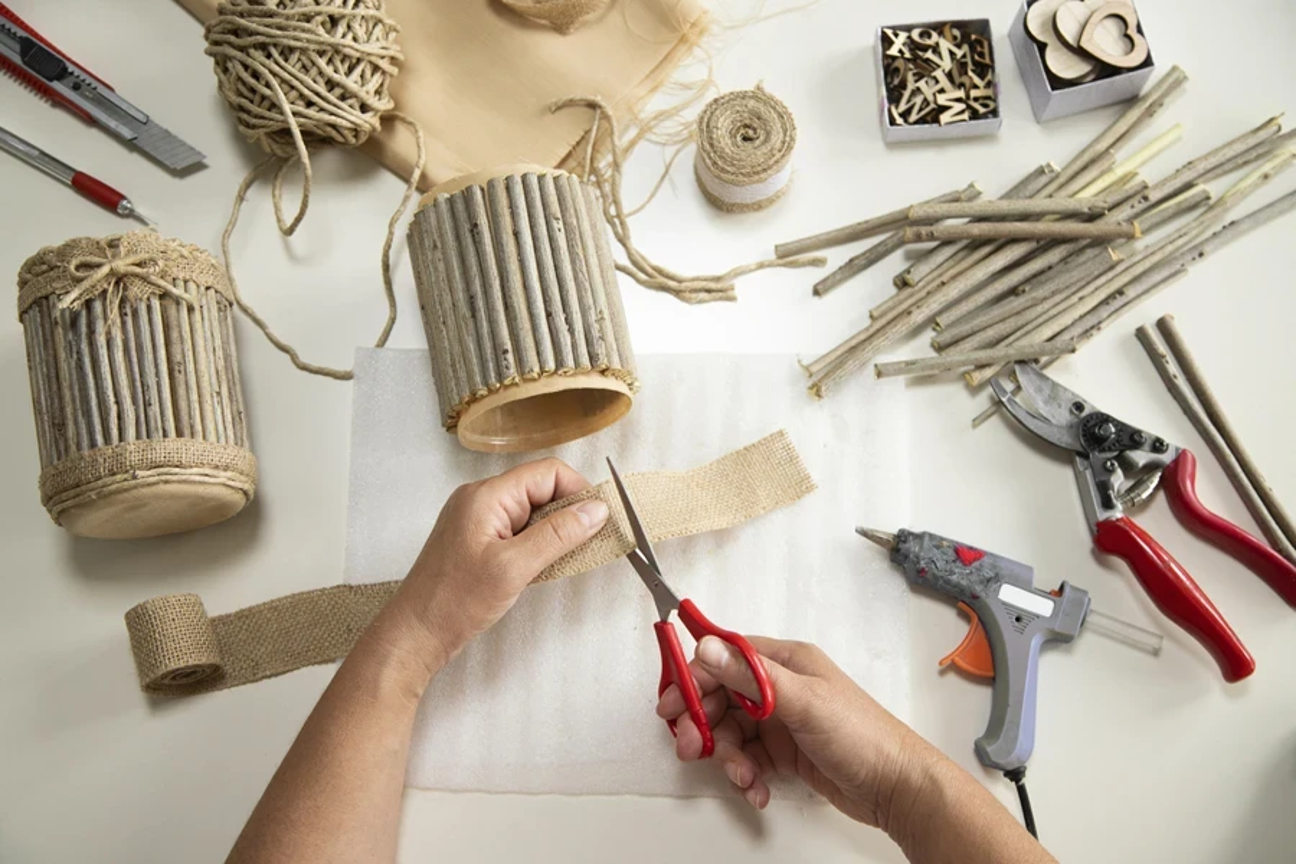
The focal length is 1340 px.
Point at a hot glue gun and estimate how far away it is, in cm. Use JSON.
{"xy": [1004, 632], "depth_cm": 71.7}
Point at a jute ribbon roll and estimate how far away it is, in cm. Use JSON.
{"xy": [350, 611], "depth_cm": 76.0}
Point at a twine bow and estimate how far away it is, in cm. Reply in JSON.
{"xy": [115, 281], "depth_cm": 72.6}
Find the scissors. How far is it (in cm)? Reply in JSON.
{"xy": [694, 627], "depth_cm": 67.4}
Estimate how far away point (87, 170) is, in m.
0.851
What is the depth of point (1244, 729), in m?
0.723
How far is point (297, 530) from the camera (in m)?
0.787
